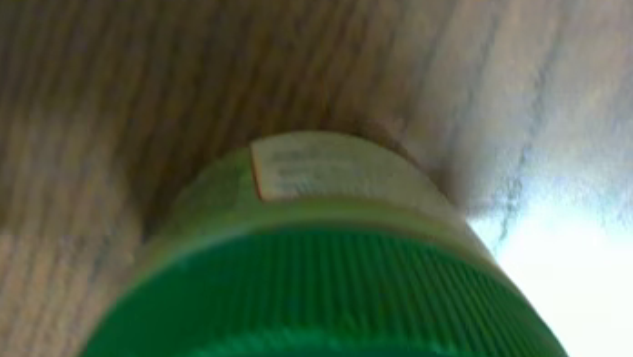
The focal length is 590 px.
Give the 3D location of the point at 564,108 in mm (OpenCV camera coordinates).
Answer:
(53, -15, 126)

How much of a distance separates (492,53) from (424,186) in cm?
3.3

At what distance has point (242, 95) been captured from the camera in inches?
4.87

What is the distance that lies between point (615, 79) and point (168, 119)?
9.4cm

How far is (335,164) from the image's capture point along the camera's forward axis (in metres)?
0.10

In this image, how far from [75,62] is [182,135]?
26mm

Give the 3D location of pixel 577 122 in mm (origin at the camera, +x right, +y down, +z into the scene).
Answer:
(56, -12, 127)

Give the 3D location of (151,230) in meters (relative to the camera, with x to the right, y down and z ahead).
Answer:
(-0.037, 0.012, 0.131)

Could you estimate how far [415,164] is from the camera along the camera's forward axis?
128 millimetres

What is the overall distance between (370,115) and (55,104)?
66 millimetres

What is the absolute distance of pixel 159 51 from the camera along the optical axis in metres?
0.12

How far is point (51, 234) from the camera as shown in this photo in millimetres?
131

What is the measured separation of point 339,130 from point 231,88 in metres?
0.02

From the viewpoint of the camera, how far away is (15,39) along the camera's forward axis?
0.12m

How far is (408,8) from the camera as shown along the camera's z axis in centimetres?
12.0

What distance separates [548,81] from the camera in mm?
124

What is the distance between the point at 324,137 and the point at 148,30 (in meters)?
0.04

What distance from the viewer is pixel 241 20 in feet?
0.39
